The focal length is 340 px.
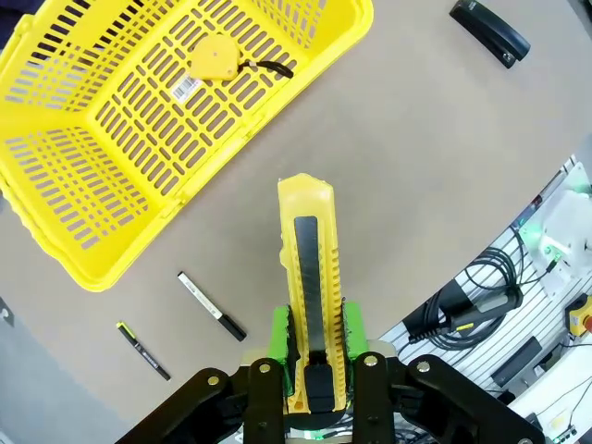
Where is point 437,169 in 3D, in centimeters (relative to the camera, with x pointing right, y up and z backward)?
(19.3, 7.7, -42.1)

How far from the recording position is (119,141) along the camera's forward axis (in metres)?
0.415

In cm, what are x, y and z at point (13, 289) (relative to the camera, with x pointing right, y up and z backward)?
(-55.8, -12.4, -48.6)

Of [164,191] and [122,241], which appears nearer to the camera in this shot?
[122,241]

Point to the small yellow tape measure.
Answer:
(213, 59)

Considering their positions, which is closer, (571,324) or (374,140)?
(374,140)

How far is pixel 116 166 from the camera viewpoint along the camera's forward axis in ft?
1.324

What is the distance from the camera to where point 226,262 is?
0.458 meters

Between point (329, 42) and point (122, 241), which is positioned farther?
point (122, 241)

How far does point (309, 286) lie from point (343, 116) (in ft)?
1.064

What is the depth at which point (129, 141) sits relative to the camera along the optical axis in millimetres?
414

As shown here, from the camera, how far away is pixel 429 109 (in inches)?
15.78

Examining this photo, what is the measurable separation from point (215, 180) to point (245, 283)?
0.149 m

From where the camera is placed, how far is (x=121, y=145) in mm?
412

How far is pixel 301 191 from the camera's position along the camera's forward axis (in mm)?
120

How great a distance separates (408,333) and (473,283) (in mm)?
170

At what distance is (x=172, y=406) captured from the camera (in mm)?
88

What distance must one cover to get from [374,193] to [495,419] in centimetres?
37.7
